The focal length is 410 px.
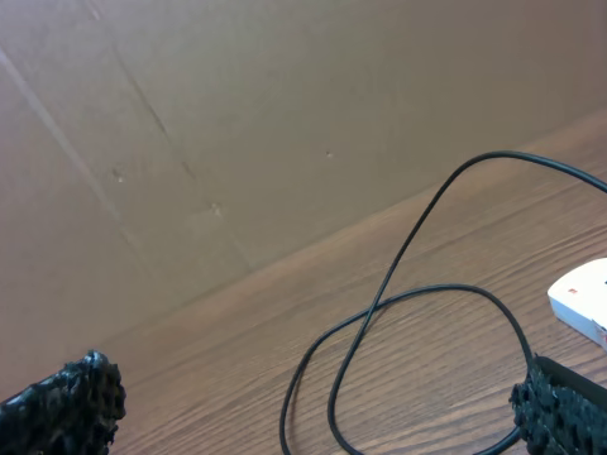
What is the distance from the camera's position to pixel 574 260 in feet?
1.126

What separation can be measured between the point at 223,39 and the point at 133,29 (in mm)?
117

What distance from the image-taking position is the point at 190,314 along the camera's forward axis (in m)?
0.649

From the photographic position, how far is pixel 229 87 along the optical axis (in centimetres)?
56.7

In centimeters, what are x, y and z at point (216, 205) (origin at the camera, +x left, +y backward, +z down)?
(12.9, -62.8, -3.3)

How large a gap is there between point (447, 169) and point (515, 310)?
31.2cm

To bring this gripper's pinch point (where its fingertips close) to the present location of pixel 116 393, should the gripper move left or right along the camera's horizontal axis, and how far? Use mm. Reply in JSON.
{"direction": "left", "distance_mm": 48}

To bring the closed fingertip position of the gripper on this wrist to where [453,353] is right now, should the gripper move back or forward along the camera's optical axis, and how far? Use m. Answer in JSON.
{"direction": "forward", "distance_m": 0.232}

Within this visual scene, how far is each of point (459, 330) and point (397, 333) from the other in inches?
2.31

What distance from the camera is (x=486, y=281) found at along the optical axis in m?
0.376

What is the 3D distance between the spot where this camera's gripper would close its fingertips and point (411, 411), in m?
0.243

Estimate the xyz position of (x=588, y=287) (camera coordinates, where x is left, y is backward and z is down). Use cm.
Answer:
(-20.6, -28.2, 4.3)

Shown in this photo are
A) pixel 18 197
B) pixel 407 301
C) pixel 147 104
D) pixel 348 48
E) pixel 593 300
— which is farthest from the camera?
pixel 18 197

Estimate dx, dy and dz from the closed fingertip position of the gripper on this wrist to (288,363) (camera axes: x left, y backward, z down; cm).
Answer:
(1.9, -32.8, 10.5)

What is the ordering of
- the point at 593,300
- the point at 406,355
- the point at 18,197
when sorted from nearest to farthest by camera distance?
the point at 593,300
the point at 406,355
the point at 18,197

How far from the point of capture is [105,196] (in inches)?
24.75

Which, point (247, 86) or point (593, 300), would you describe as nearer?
point (593, 300)

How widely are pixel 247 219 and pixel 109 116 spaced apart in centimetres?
23.9

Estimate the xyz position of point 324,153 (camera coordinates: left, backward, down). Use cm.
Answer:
(-3.1, -59.5, -10.7)

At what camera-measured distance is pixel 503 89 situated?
555 millimetres

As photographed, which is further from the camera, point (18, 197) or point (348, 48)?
point (18, 197)

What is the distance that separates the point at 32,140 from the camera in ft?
1.974

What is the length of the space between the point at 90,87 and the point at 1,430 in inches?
23.96

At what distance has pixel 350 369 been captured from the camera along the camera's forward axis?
14.58 inches

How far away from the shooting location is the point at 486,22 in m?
0.525

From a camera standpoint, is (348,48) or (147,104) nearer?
(348,48)

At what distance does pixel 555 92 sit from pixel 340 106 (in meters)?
0.305
